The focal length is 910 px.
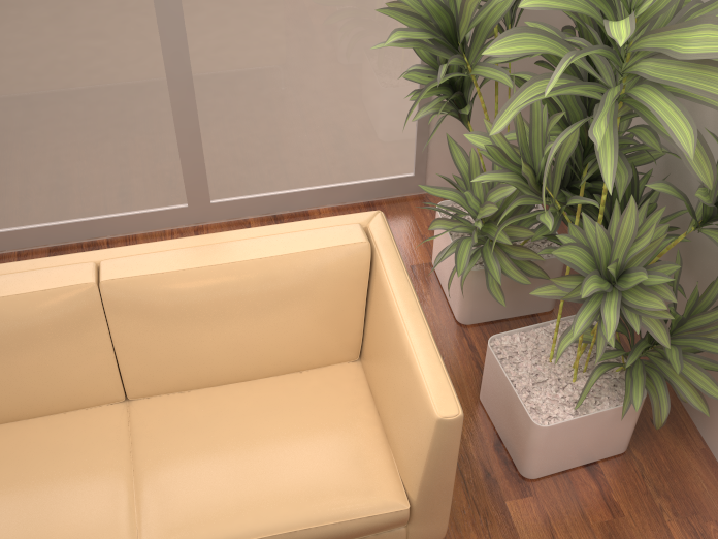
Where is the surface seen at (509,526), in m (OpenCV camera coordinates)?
(0.50, 0.85, 2.97)

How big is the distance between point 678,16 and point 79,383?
1.94 meters

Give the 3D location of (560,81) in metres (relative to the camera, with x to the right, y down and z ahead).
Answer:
(0.48, -0.45, 2.18)

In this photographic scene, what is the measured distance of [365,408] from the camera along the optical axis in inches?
111

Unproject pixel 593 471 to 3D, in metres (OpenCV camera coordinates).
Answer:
(0.82, 0.71, 3.13)

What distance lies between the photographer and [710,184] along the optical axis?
2.12 metres

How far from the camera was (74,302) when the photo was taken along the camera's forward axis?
103 inches

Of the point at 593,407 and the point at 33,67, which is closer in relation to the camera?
the point at 593,407

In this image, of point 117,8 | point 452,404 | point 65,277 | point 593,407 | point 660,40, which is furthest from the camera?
point 117,8

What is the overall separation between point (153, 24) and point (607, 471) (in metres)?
2.30

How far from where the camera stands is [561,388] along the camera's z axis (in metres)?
3.05

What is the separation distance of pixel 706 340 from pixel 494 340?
750mm

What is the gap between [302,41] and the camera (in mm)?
3605

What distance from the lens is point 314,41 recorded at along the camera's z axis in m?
3.62

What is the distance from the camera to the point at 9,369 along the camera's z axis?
8.72ft

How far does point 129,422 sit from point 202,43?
1504 millimetres

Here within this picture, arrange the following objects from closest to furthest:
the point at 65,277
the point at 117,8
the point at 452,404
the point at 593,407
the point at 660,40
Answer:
the point at 660,40 < the point at 452,404 < the point at 65,277 < the point at 593,407 < the point at 117,8

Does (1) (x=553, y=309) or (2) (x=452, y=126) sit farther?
(2) (x=452, y=126)

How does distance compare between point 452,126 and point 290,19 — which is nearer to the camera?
point 290,19

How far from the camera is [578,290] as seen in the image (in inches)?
94.8

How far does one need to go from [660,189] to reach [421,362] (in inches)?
29.9

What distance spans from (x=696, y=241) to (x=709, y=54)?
4.68 feet

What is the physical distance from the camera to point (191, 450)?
8.83ft
